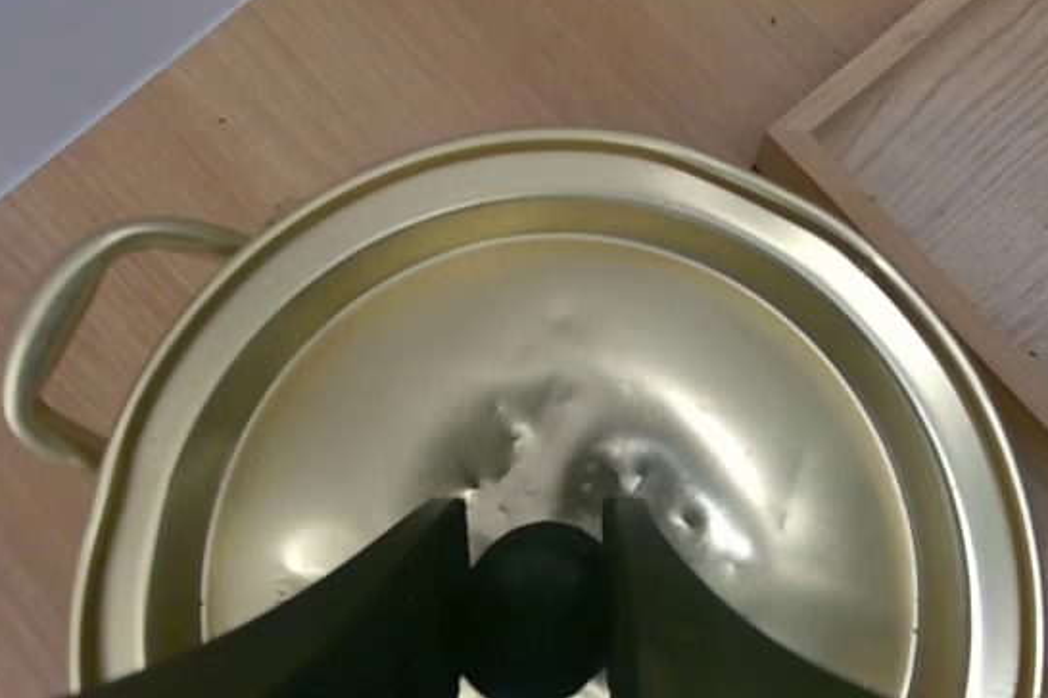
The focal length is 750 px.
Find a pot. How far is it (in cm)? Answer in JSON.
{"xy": [536, 325], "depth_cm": 14.3}
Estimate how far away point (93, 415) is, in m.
0.221
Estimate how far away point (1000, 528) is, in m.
0.132
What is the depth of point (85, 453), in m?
0.141
